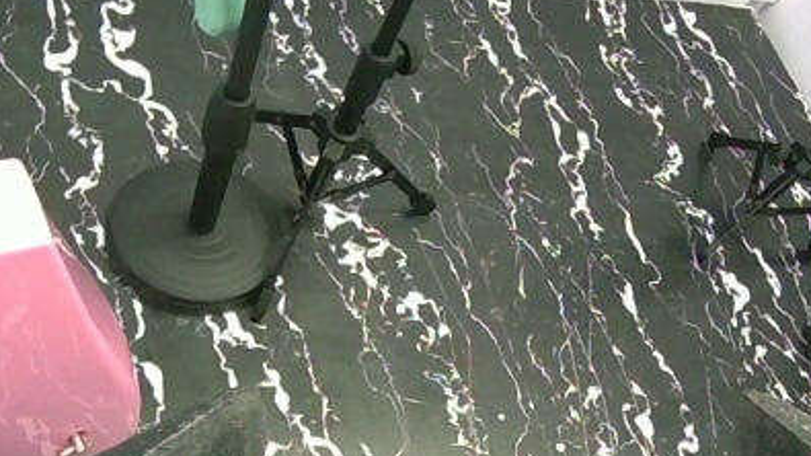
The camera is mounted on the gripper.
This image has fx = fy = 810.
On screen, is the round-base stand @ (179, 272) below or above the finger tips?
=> above
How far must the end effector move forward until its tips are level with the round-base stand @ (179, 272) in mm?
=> 253
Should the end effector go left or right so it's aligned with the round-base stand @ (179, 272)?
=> left
